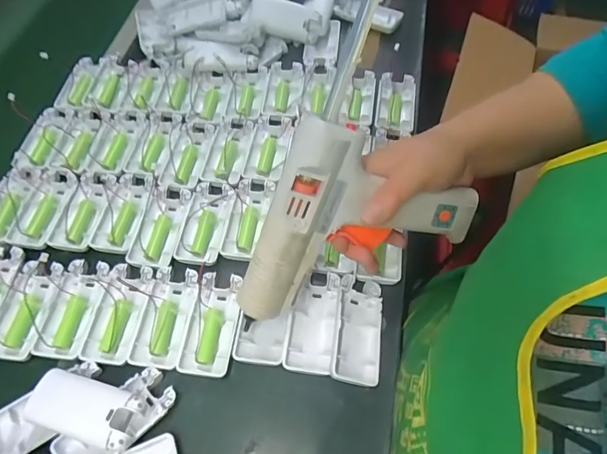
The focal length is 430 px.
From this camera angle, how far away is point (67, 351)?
0.391 meters

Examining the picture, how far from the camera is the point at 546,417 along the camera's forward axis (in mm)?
215

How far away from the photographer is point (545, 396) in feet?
0.717

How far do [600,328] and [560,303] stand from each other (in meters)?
0.024

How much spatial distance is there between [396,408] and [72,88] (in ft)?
1.833

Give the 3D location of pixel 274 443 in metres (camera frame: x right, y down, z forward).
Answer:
(-0.025, 0.181, 0.359)

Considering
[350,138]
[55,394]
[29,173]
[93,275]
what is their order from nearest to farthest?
[350,138], [55,394], [93,275], [29,173]

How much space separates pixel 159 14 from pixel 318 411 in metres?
0.575

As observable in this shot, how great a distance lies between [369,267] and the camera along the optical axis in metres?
0.372

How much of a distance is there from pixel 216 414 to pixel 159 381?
0.059 m

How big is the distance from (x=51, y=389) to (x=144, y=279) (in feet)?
0.392

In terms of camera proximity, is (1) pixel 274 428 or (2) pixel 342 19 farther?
(2) pixel 342 19

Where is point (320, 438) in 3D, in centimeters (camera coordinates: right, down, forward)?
(1.4, 17.7, 36.0)

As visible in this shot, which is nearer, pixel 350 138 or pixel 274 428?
pixel 350 138

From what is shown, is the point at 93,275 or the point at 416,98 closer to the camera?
the point at 93,275

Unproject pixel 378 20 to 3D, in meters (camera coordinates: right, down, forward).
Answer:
(0.114, -0.316, 0.656)

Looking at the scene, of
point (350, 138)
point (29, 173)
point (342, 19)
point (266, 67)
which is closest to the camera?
point (350, 138)

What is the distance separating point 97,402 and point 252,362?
129mm

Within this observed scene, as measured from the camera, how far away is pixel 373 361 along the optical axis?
1.245ft

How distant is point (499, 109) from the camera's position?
0.336 m

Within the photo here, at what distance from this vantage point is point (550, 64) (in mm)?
362

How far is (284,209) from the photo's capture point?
1.058 feet

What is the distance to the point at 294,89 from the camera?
0.569 meters
